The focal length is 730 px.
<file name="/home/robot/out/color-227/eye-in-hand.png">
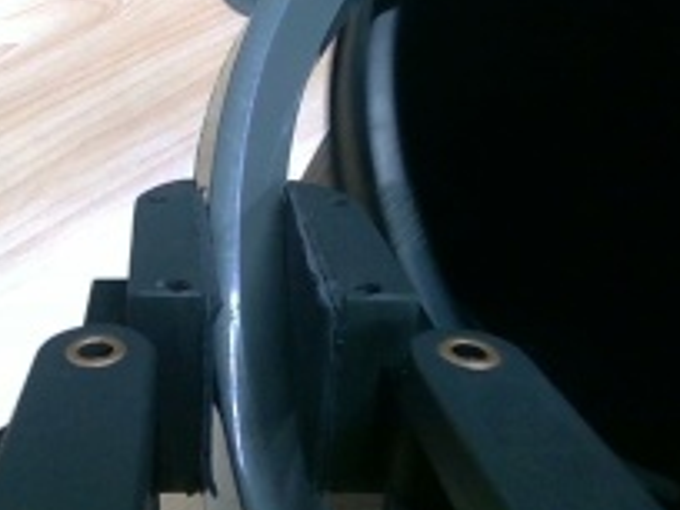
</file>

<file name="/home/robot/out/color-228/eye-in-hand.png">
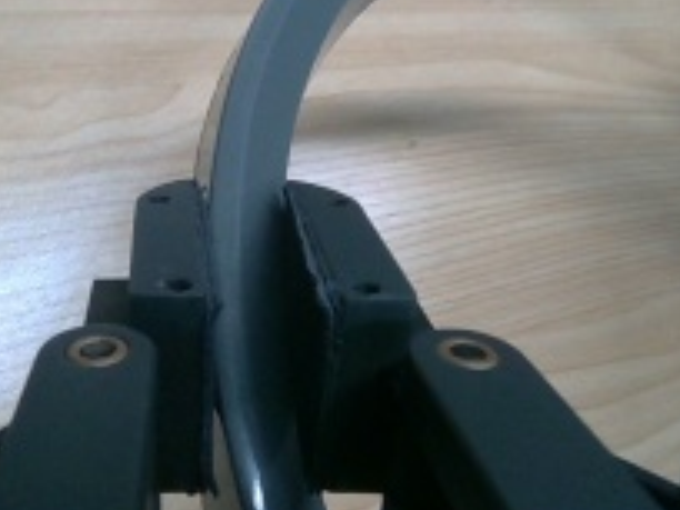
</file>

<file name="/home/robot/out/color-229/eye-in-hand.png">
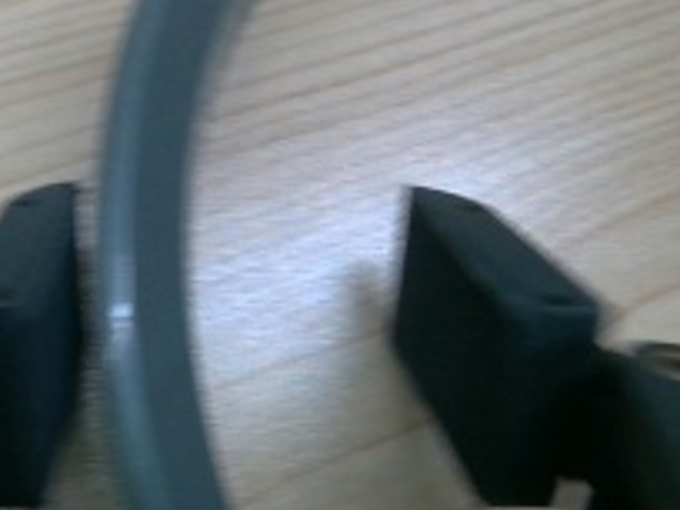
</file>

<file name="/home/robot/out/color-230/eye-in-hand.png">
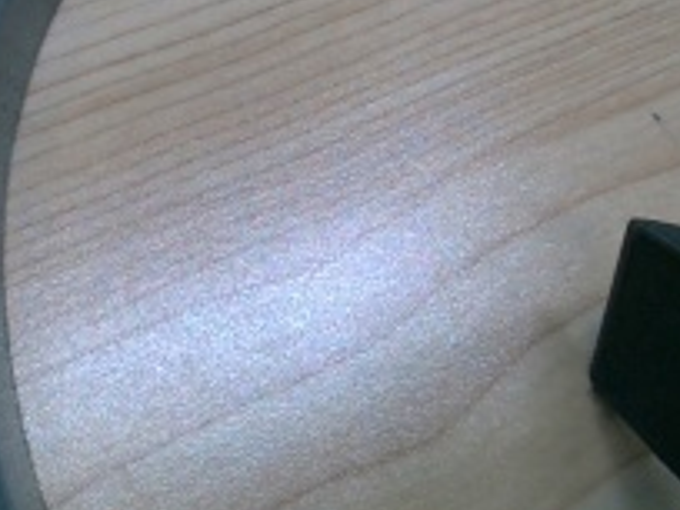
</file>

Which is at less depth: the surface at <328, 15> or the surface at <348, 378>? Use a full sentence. Of the surface at <328, 15> and the surface at <348, 378>, the lower depth value goes to the surface at <348, 378>.
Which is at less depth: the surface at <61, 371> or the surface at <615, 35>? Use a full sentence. Comparing the surface at <61, 371> and the surface at <615, 35>, the smaller distance from the camera belongs to the surface at <61, 371>.
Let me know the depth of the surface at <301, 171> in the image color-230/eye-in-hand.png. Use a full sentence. The range from the camera to the surface at <301, 171> in the image color-230/eye-in-hand.png is 10.9 cm.
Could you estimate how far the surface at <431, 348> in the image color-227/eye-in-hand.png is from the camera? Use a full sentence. Along the camera's viewing axis, the surface at <431, 348> in the image color-227/eye-in-hand.png is 7.9 cm out.
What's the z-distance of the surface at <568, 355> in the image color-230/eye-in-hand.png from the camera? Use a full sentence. The surface at <568, 355> in the image color-230/eye-in-hand.png has a depth from the camera of 10.6 cm.
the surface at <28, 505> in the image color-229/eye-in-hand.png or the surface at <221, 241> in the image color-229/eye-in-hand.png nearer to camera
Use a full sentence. Between the surface at <28, 505> in the image color-229/eye-in-hand.png and the surface at <221, 241> in the image color-229/eye-in-hand.png, the lens is nearest to the surface at <28, 505> in the image color-229/eye-in-hand.png.
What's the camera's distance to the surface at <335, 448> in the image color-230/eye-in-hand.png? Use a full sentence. The surface at <335, 448> in the image color-230/eye-in-hand.png appears at a camera distance of 9.4 cm.
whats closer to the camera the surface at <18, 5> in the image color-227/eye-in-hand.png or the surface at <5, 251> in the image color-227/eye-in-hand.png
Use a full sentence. Looking at the surface at <18, 5> in the image color-227/eye-in-hand.png and the surface at <5, 251> in the image color-227/eye-in-hand.png, the camera sits closer to the surface at <5, 251> in the image color-227/eye-in-hand.png.
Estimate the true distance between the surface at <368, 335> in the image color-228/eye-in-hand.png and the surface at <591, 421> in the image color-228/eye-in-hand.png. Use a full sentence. The surface at <368, 335> in the image color-228/eye-in-hand.png and the surface at <591, 421> in the image color-228/eye-in-hand.png sit about 17.8 cm from each other.
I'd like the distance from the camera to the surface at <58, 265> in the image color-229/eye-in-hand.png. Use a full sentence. The estimated depth of the surface at <58, 265> in the image color-229/eye-in-hand.png from the camera is 7.9 cm.
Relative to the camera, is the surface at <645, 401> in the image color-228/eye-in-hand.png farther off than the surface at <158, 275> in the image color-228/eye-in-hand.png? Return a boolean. true
